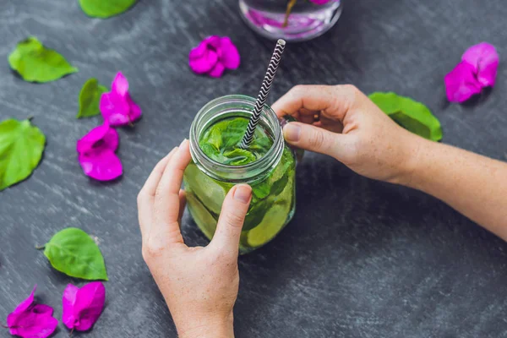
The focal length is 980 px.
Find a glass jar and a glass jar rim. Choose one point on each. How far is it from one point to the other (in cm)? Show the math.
Glass jar: pixel (254, 174), depth ~ 73.8 cm
Glass jar rim: pixel (236, 170), depth ~ 72.6 cm
Offset in the image plane ~ 1.4 cm
Depth offset = 73.8 - 72.6 = 1.2 cm
Straight-line distance = sqrt(offset in the image plane**2 + depth offset**2) = sqrt(1.4**2 + 1.2**2) = 1.8 cm
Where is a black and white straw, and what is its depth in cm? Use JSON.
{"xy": [263, 93], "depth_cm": 70.6}
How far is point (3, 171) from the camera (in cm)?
87.7
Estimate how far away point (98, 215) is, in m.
0.87
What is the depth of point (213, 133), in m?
0.77
